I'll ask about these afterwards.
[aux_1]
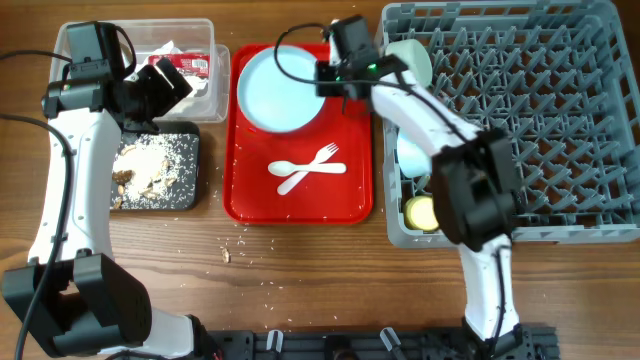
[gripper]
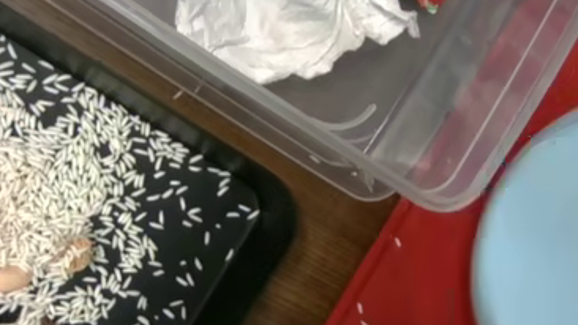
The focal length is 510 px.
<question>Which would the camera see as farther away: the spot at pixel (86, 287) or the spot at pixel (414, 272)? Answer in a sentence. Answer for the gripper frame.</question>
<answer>The spot at pixel (414, 272) is further.</answer>
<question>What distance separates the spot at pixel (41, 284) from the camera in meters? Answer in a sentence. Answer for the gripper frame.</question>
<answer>It's roughly 0.247 m from the lens.</answer>
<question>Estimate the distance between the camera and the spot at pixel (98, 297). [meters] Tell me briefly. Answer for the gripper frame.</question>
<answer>Roughly 0.254 m.</answer>
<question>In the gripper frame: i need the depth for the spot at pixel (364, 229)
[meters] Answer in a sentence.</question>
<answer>I'd say 0.288 m.</answer>
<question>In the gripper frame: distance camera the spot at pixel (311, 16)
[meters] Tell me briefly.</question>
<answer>Approximately 0.253 m.</answer>
